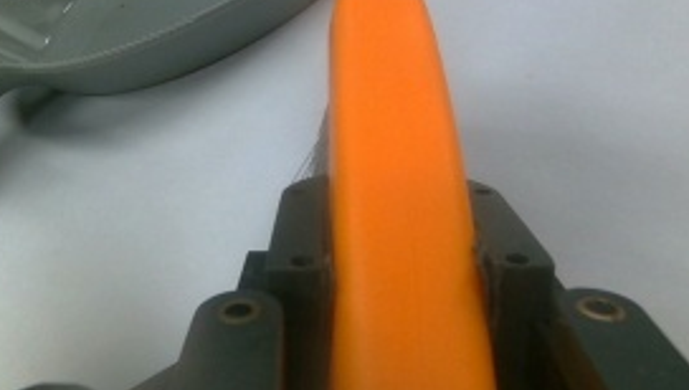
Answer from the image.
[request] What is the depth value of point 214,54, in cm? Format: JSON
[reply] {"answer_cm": 23.6}
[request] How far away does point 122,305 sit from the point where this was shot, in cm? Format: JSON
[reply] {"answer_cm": 17.1}
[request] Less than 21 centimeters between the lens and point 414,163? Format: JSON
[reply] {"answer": true}
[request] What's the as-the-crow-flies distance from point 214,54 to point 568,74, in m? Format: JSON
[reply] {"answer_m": 0.143}
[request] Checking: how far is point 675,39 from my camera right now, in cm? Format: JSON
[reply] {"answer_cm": 18.1}
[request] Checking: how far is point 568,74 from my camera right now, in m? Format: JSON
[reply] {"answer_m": 0.183}
